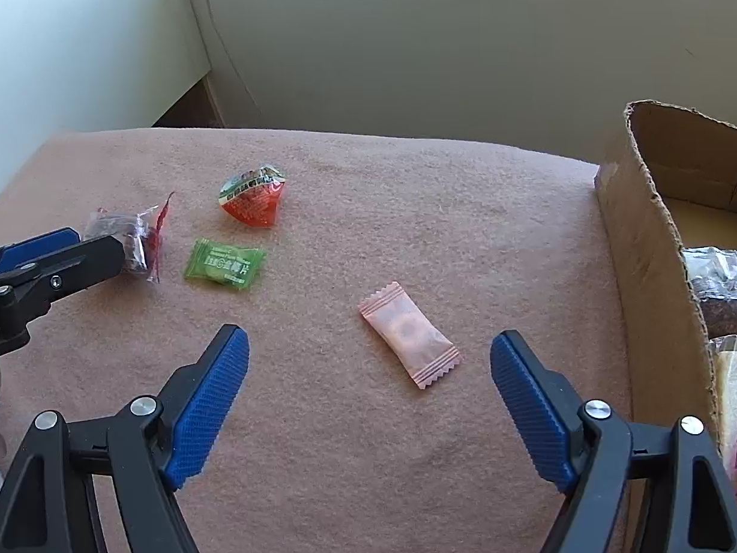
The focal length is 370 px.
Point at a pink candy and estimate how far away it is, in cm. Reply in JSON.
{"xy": [409, 342], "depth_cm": 14.9}
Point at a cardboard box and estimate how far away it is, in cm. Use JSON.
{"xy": [644, 239], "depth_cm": 11.8}
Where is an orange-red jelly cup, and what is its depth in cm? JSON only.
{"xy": [249, 200], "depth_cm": 19.8}
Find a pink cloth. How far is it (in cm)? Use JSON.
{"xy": [363, 486], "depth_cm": 11.5}
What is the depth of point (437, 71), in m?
0.575
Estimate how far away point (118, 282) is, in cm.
18.7
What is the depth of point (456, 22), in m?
0.500
